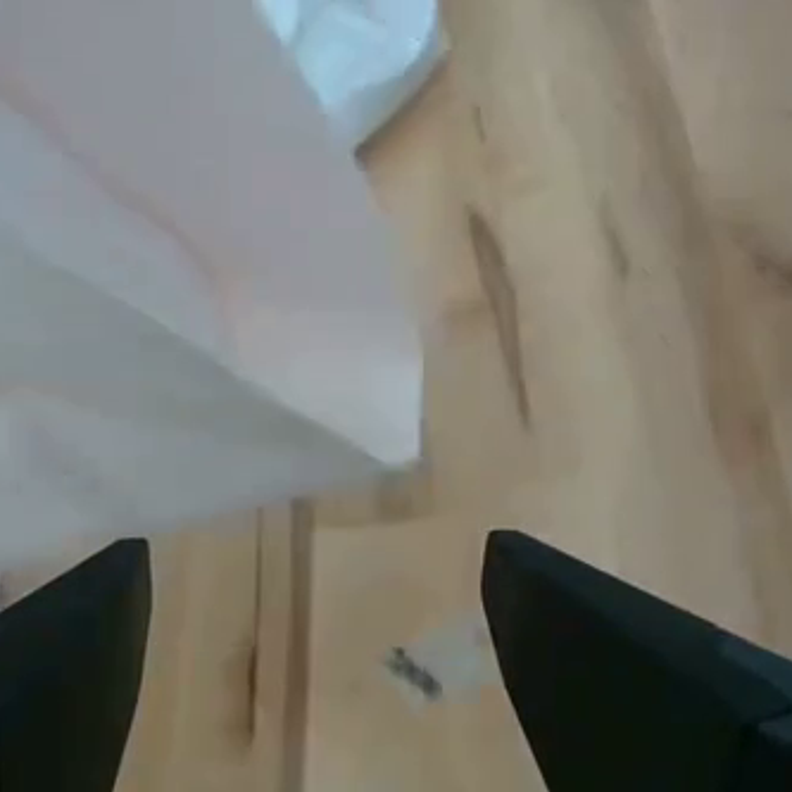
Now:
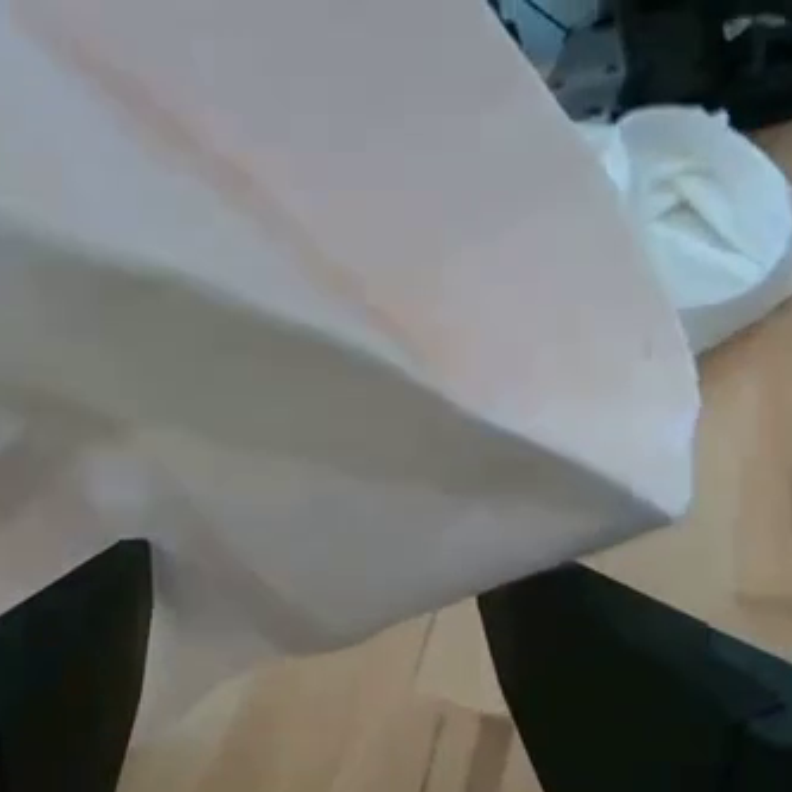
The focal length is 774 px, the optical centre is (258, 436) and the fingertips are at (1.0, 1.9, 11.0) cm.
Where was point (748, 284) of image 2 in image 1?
[408, 60]
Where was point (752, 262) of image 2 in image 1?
[409, 38]
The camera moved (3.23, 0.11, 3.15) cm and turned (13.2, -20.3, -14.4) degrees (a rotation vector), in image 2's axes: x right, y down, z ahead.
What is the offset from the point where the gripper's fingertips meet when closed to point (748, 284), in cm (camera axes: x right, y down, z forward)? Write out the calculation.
Match in image 1: (408, 60)
Lens distortion: small, but the point shifts too little to triangulate reliably
Depth ≈ 27.3 cm
Right of the camera ≈ 17.5 cm
Down from the camera ≈ -5.4 cm
Offset = (right, down, depth) - fingertips = (17.5, -5.4, 27.3) - (1.0, 1.9, 11.0) = (16.5, -7.3, 16.3) cm
Is that point where the fingertips would close? no
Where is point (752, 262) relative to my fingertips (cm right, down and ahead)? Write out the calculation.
Match in image 1: (409, 38)
Lens distortion: small, but the point shifts too little to triangulate reliably
Depth ≈ 28.1 cm
Right of the camera ≈ 18.2 cm
Down from the camera ≈ -6.4 cm
Offset = (right, down, depth) - fingertips = (18.2, -6.4, 28.1) - (1.0, 1.9, 11.0) = (17.2, -8.3, 17.1) cm
Is that point where the fingertips would close? no
